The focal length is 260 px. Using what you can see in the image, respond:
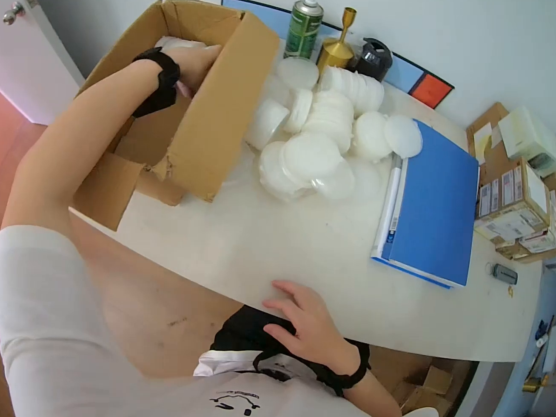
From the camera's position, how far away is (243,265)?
430 millimetres

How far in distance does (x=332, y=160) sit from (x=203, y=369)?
1.750 ft

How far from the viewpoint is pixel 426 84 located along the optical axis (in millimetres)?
582

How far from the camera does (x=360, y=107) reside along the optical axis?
0.463 m

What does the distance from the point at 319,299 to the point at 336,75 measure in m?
0.399

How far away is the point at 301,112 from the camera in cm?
42.3

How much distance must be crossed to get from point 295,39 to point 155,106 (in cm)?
34.3

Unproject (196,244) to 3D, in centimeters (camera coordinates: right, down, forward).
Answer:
(-13.6, 6.3, 42.2)

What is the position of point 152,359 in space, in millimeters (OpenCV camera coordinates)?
(-573, 746, 996)

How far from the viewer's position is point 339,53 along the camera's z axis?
1.499ft

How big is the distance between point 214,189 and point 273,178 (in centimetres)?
12.2

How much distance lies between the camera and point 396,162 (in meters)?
0.506

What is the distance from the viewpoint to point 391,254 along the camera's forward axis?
1.414 ft

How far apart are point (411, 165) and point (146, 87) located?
18.57 inches

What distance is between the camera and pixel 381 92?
1.526ft

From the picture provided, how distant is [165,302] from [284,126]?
0.977 m

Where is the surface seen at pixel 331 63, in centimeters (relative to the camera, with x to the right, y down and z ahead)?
(12.1, -29.7, 47.4)

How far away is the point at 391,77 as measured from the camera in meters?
0.569
